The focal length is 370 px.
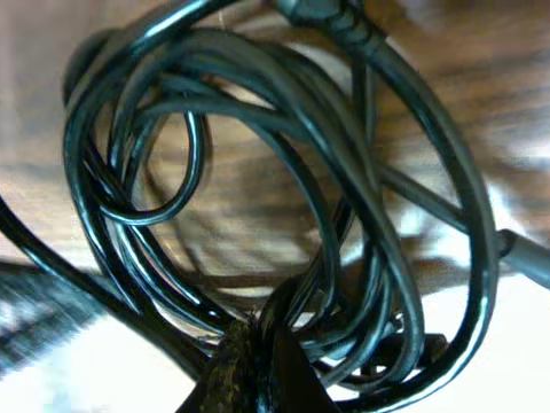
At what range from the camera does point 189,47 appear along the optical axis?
85mm

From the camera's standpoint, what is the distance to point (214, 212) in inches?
4.71

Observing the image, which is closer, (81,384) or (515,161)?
(515,161)

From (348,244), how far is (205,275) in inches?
2.21

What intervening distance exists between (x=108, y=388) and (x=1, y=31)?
0.619 feet

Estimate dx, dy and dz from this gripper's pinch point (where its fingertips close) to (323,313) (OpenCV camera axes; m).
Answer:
(0.016, -0.004, 0.012)

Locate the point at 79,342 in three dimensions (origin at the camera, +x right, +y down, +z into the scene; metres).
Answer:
(-0.105, 0.073, 0.198)

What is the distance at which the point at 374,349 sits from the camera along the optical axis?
0.10 metres

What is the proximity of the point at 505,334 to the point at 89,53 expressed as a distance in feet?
0.47

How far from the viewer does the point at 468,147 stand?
7.9cm

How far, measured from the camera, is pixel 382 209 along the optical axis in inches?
3.23

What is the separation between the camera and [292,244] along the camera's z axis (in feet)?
0.38

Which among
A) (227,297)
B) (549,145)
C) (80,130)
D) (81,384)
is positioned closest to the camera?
(549,145)

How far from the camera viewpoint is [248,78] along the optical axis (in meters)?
0.08

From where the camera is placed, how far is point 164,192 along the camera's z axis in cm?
12.3

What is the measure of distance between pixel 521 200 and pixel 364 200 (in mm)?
38

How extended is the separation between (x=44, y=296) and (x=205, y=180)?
6.2 cm

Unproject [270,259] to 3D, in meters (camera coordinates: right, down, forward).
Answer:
(-0.001, 0.017, 0.121)

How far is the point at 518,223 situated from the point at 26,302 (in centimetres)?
13.8

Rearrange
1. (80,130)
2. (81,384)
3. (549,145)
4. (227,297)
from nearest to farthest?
(549,145) → (80,130) → (227,297) → (81,384)

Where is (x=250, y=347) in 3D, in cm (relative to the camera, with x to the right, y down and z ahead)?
(-0.5, 3.0, 7.9)

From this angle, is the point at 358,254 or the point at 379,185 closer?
the point at 379,185

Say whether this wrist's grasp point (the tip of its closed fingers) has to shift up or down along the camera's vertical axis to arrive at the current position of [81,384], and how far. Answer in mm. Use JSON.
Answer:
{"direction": "down", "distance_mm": 74}

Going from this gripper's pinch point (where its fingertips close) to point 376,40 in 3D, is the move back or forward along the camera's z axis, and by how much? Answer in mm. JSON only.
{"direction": "back", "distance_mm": 19}

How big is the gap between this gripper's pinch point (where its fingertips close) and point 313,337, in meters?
0.02

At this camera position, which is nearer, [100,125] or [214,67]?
[214,67]

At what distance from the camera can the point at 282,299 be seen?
0.347 feet
